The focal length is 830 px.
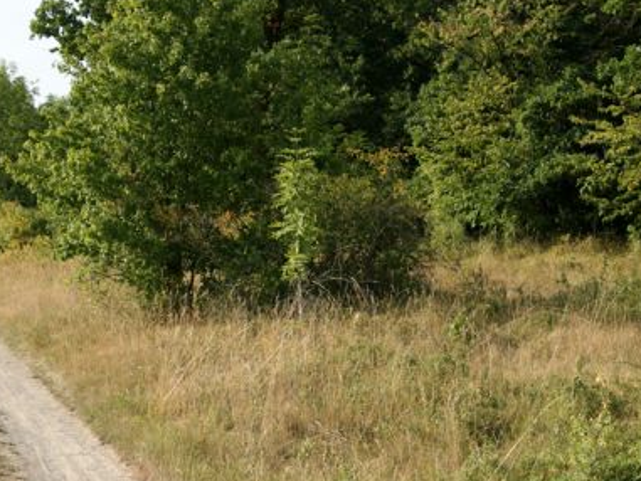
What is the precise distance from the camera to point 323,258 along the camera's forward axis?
15208 millimetres

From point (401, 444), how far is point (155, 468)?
92.8 inches

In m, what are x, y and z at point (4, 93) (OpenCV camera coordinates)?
(-15.68, -7.30, 40.51)

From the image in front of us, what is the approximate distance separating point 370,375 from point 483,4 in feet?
65.9

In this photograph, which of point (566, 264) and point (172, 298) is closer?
point (172, 298)

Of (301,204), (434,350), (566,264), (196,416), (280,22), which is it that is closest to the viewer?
(196,416)

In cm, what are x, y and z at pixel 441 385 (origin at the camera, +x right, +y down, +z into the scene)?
(132, 159, 919)

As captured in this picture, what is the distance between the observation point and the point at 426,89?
98.1 feet

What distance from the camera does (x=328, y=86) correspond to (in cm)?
1696

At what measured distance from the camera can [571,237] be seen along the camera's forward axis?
89.8ft

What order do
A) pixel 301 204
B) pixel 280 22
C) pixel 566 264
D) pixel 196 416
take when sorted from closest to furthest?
pixel 196 416, pixel 301 204, pixel 566 264, pixel 280 22

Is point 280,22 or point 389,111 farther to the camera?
point 389,111

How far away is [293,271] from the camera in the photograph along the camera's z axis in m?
13.8

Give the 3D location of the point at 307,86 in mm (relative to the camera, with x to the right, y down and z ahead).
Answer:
(-266, -2994, 16215)

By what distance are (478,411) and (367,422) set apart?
1.10 meters

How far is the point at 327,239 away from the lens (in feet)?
49.1

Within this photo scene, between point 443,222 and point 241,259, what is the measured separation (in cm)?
1472

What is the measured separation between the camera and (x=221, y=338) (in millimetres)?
11999

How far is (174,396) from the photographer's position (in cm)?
967

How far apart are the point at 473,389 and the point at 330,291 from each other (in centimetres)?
660

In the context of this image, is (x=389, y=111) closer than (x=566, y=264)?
No

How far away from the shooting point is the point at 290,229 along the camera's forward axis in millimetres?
13596

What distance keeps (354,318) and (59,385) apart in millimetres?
4424
